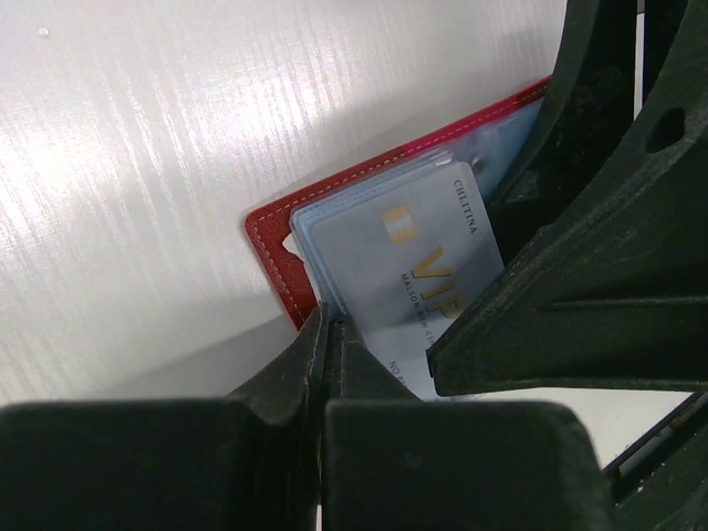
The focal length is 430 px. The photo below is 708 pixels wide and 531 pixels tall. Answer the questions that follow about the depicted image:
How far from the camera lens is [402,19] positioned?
0.506 feet

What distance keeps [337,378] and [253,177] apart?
77mm

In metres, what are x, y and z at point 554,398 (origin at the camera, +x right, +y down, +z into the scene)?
(0.100, 0.065, 0.218)

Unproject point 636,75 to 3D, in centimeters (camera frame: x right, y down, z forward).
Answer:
(8.4, -5.8, 12.8)

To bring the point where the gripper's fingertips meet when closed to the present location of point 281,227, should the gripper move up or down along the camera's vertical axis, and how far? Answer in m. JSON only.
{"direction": "up", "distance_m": 0.033}

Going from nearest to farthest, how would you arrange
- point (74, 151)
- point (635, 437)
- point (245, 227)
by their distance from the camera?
point (74, 151) → point (245, 227) → point (635, 437)

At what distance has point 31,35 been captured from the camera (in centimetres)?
10.9

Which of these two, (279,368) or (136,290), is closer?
(279,368)

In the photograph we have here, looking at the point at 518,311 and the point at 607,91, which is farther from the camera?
the point at 607,91

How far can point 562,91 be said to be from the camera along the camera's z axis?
13.1 centimetres

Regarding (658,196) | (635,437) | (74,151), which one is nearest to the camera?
(658,196)

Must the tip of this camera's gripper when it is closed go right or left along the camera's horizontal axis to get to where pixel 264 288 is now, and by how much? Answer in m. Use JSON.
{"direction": "left", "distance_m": 0.024}

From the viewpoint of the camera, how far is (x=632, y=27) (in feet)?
0.399

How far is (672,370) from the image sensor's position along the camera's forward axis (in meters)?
0.105

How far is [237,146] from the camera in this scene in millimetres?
134

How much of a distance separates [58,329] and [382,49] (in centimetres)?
13.6

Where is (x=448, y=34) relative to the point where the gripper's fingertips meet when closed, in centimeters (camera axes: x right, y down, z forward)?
(4.1, -10.8, 1.4)

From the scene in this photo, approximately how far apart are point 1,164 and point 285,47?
8.6cm

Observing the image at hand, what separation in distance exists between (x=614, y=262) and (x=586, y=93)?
0.059 metres

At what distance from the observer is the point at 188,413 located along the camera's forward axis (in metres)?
0.033

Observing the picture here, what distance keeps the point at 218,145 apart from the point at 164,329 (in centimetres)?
5.8

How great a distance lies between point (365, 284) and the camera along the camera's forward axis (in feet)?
0.467

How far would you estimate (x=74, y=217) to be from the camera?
118 mm

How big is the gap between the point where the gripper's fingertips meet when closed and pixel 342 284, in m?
0.016

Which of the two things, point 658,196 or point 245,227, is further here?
point 245,227

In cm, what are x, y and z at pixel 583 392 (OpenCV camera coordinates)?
(12.0, 6.4, 22.8)

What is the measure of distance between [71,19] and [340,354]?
11.1 cm
